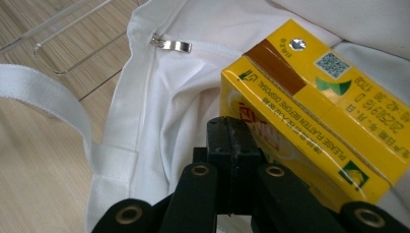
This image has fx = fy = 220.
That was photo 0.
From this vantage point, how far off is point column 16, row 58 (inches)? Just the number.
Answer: 9
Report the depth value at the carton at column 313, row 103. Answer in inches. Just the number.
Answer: 4
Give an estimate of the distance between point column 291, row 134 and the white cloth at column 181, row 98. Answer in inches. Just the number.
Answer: 3
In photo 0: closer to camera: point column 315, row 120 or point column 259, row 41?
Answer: point column 315, row 120
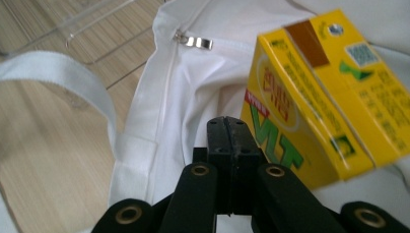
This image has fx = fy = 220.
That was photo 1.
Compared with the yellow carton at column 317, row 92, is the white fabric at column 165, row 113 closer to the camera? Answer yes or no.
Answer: No
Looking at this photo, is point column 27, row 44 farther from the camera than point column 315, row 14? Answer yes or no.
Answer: Yes
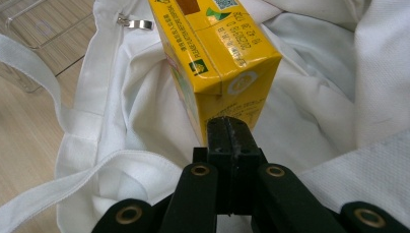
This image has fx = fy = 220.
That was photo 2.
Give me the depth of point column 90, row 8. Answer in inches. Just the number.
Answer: 10
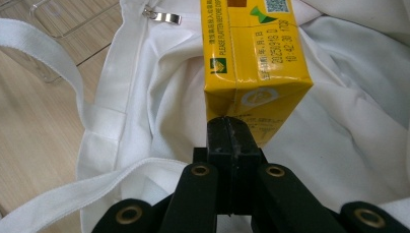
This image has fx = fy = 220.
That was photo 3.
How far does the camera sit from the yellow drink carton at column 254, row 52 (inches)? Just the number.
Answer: 4
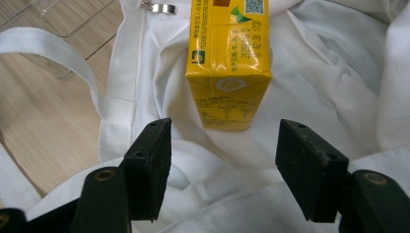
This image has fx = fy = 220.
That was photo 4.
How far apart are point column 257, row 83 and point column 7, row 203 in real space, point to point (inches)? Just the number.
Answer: 9
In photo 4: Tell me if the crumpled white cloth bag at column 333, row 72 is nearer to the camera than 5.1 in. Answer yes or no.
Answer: No
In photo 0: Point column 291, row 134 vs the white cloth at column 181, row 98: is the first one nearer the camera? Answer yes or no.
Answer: Yes
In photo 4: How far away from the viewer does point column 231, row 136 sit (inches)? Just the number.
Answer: 8
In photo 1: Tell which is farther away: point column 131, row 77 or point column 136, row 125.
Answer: point column 131, row 77
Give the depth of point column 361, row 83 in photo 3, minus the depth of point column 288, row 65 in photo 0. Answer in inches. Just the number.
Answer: 3
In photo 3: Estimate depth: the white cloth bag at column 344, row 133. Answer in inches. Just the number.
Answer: 7
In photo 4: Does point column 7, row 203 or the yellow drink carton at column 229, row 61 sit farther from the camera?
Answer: point column 7, row 203
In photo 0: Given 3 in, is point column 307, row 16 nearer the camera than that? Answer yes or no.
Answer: No
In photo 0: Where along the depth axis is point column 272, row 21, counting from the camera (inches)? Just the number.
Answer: 7
